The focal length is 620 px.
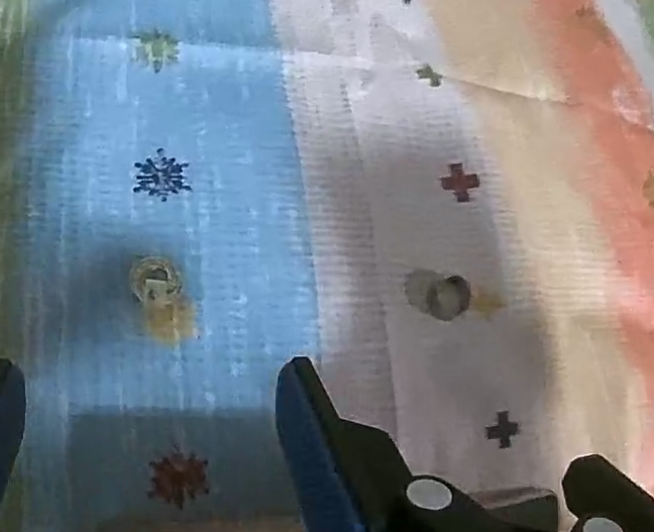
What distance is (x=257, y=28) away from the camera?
0.906 ft

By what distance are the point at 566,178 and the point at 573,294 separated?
6.7 centimetres

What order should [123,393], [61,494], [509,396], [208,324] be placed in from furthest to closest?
1. [509,396]
2. [208,324]
3. [123,393]
4. [61,494]

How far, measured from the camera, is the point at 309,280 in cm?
24.8

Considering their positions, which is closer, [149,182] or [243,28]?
[149,182]

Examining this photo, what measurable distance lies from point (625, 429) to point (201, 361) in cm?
23.1

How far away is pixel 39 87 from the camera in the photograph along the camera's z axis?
0.736ft

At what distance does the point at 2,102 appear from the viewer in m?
0.216

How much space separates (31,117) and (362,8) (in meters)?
0.180

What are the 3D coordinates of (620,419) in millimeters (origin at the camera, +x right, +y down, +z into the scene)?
(162, 81, 302)

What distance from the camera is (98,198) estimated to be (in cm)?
22.2

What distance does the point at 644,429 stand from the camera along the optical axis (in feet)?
1.014

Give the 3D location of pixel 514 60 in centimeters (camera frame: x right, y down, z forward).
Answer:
(11.9, -11.9, 35.1)

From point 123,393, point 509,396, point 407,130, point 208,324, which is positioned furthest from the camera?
point 407,130

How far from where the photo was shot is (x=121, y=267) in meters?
0.218

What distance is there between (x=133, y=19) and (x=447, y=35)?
175 millimetres

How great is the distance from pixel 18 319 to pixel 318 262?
0.118m

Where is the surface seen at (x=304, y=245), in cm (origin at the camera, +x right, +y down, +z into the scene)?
(-0.9, -0.8, 25.2)

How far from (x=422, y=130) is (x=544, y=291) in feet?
0.328

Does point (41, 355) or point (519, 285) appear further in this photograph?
point (519, 285)

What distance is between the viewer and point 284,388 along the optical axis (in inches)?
4.75

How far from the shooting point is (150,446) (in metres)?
0.203
